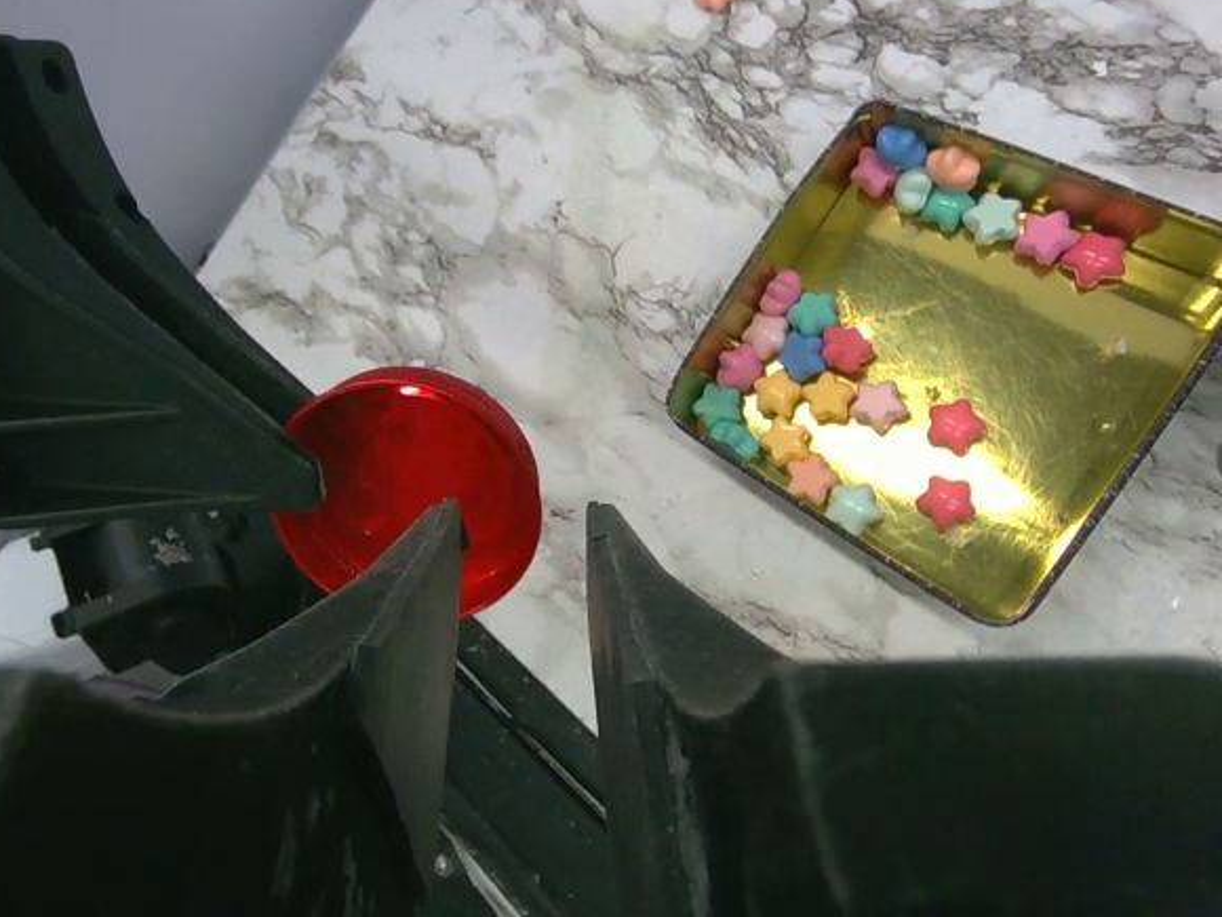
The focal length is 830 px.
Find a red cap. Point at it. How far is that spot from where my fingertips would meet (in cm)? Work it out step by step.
Where the fingertips would meet: at (521, 525), depth ≈ 14.9 cm
Red cap: at (405, 441), depth ≈ 19.2 cm
Ahead = object depth − fingertip depth = 19.2 − 14.9 = 4.3 cm
Right of the fingertips ≈ -2.9 cm
Down from the fingertips ≈ -1.4 cm
Straight-line distance = √(ahead² + right² + down²) = √(4.3² + (-2.9)² + (-1.4)²) = 5.4 cm
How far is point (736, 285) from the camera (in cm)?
37.5
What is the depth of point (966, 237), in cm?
38.3
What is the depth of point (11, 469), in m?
0.185
